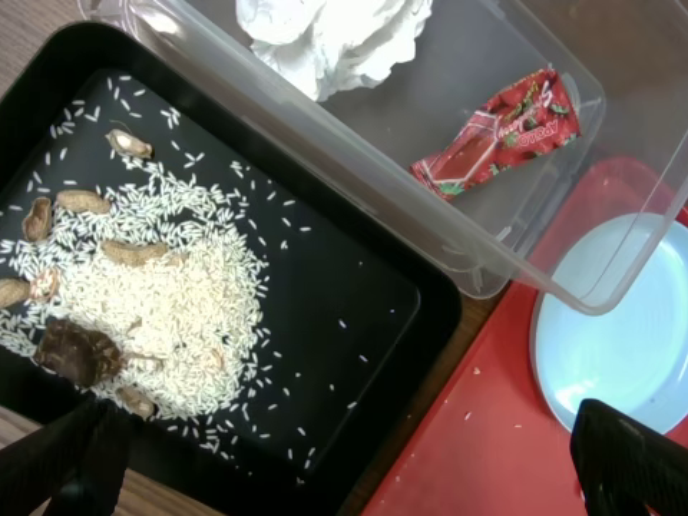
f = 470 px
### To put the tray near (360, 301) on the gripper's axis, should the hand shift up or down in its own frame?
down

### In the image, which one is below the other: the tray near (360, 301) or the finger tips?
the finger tips

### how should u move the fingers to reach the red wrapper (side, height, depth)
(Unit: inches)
right 4.7 inches, then up 0.6 inches, then forward 10.1 inches

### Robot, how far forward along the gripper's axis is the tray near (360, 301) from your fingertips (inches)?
about 7.9 inches

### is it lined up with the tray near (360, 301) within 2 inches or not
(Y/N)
N

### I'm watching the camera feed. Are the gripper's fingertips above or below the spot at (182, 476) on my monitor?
above

